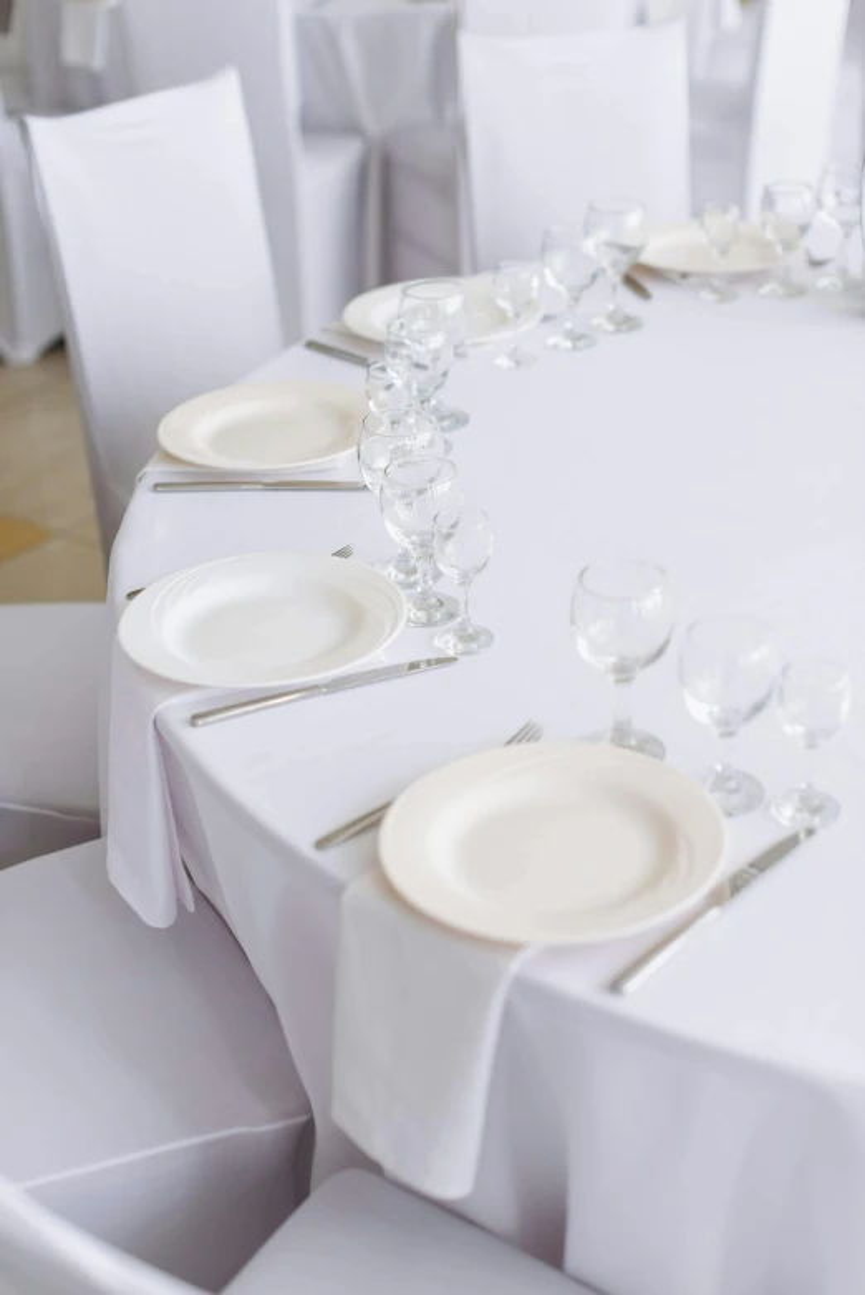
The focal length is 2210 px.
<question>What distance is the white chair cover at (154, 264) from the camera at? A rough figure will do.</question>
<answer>around 9 feet</answer>
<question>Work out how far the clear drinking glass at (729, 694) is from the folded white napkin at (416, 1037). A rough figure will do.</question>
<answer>around 1 foot</answer>
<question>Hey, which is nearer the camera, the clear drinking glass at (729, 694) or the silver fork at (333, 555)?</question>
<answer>the clear drinking glass</answer>
